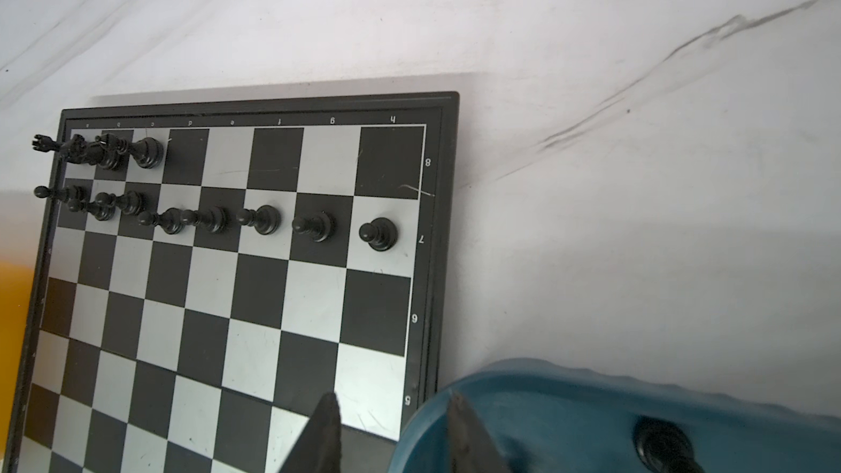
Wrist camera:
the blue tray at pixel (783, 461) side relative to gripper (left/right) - right
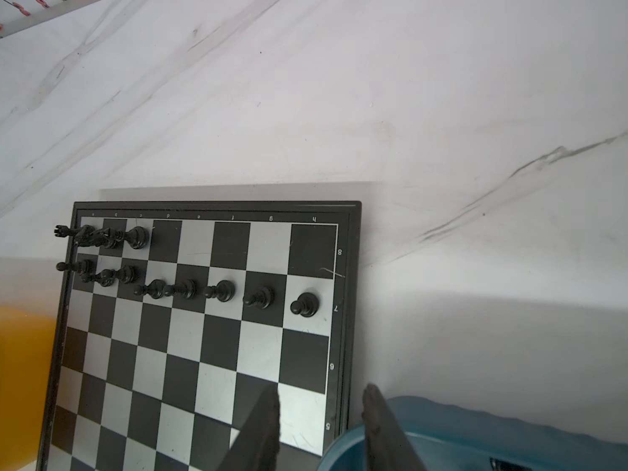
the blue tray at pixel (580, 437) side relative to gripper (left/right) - right
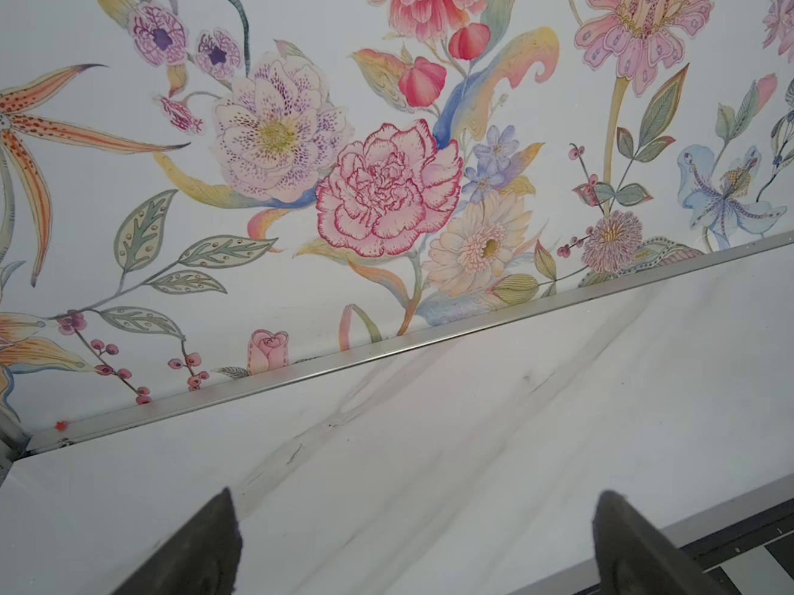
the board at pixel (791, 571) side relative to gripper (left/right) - right
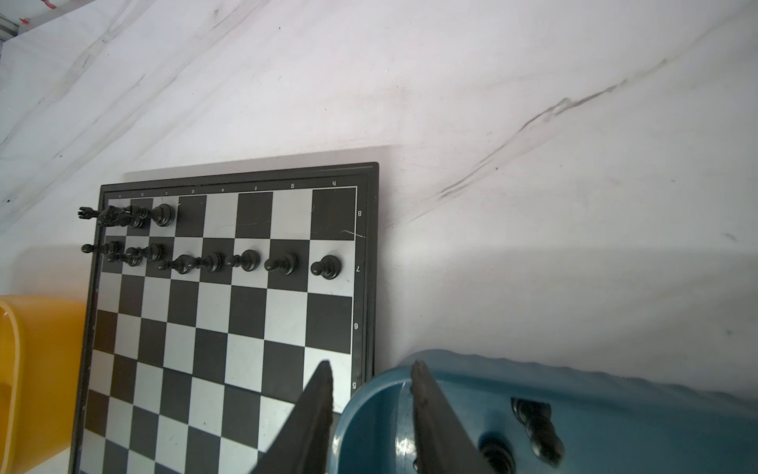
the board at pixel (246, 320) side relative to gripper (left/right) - left
